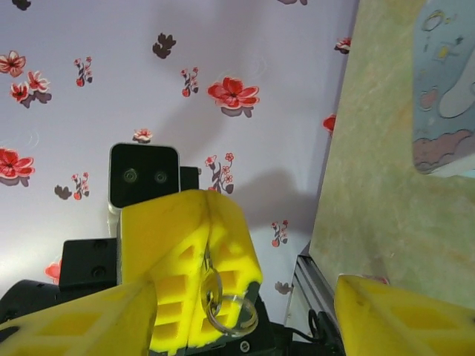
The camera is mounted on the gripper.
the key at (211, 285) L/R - Left
